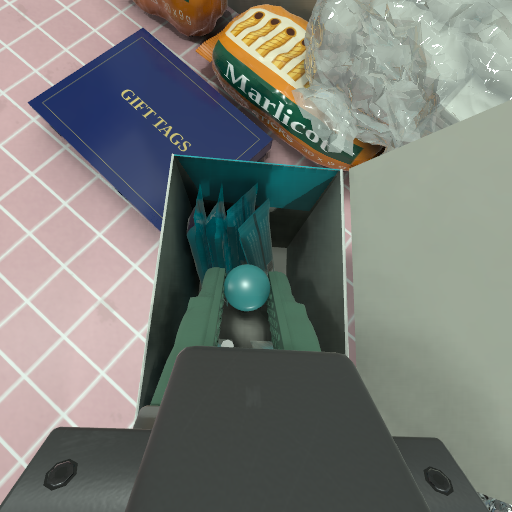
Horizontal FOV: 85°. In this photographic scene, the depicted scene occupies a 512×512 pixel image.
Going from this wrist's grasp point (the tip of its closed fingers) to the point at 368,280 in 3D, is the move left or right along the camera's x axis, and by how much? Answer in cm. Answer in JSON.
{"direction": "right", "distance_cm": 5.6}

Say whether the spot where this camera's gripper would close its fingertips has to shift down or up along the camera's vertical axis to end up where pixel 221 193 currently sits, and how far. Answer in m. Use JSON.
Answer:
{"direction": "up", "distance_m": 0.052}

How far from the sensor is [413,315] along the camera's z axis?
4.22 inches

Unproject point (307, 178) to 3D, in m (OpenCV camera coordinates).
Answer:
(0.029, -0.043, 0.154)

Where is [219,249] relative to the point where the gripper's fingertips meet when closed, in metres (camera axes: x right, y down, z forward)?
(-0.017, -0.020, 0.009)

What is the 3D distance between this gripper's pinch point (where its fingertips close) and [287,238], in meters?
0.104

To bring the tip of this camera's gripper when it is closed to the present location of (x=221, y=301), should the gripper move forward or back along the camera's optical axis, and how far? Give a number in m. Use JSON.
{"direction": "back", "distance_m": 0.034}

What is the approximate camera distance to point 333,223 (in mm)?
151

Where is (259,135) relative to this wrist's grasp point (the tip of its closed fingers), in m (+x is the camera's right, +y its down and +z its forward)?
(0.010, -0.142, 0.123)

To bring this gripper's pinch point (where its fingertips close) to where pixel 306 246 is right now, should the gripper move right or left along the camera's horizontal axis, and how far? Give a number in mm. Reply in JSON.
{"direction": "right", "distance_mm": 44}

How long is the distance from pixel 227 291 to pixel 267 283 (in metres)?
0.022

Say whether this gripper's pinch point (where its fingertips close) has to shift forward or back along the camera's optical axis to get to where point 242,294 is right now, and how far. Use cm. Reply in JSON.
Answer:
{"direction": "back", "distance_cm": 2.3}

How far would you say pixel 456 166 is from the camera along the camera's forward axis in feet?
0.349

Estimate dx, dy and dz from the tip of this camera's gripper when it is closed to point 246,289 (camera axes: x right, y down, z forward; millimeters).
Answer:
(1, 2, -22)

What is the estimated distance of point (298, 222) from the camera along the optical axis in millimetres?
220

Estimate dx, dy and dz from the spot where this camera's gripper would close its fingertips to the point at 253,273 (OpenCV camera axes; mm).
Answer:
(5, -7, -21)

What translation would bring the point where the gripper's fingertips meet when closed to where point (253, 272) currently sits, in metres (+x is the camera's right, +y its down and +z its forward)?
(0.005, -0.007, -0.021)

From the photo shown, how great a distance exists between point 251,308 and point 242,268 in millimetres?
22

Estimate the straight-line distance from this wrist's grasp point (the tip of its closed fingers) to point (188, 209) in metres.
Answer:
0.066

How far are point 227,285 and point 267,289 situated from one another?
0.84 inches
